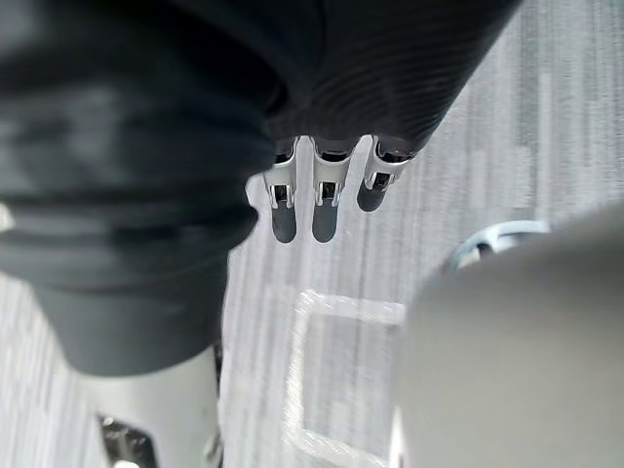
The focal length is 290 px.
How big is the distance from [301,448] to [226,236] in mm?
645

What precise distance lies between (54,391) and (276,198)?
1.24m

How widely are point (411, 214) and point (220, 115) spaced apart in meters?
0.54

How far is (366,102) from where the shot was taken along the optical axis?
0.07 metres

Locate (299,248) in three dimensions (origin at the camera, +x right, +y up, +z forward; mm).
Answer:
(-8, -5, 639)

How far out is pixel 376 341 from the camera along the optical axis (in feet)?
1.76

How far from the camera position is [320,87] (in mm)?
65

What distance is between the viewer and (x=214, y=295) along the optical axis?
0.207 feet

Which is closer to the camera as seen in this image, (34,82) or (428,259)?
(34,82)

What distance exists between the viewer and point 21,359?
1.09 meters

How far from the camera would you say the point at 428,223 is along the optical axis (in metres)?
0.53

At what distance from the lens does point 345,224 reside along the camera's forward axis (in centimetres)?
59.8

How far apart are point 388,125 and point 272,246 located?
59.6cm

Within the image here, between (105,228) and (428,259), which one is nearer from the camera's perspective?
(105,228)

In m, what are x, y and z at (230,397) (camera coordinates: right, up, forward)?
(-0.162, -0.337, 0.658)

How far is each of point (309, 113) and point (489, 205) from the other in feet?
1.69

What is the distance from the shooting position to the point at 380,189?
0.520 feet

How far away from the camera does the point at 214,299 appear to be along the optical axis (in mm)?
64

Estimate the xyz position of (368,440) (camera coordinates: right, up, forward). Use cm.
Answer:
(11.3, -33.9, 51.5)

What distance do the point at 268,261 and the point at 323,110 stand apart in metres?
0.61

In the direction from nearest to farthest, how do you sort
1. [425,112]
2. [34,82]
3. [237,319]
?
[34,82], [425,112], [237,319]

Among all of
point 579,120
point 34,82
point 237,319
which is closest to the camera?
point 34,82

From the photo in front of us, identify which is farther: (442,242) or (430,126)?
(442,242)
